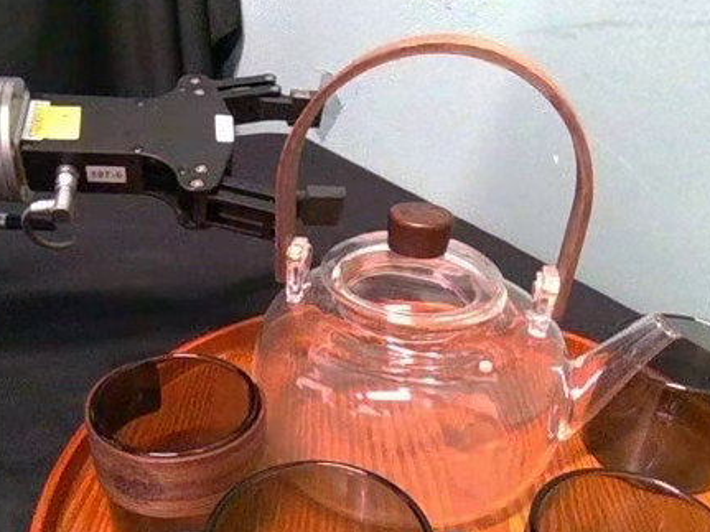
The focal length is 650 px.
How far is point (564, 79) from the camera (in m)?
0.48
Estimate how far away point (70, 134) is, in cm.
31.0
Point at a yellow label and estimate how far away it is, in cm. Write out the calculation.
Position in the image: (53, 122)
Edges: (29, 119), (81, 126)
Apparent span = sqrt((81 - 29)^2 + (126 - 119)^2) = 52 px
Physical span ≈ 2.5 cm
Depth = focal length * physical span / apparent span = 650 * 2.5 / 52 = 31.2 cm
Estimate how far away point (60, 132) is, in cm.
30.9
